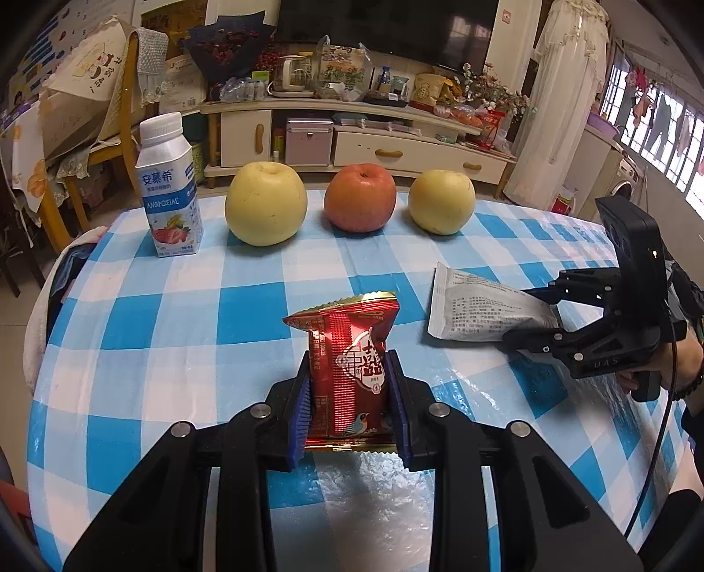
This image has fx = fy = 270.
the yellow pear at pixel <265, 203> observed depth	8.6 inches.
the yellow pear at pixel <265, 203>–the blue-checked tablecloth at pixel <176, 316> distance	4.9 inches.
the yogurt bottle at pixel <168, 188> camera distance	7.1 inches.
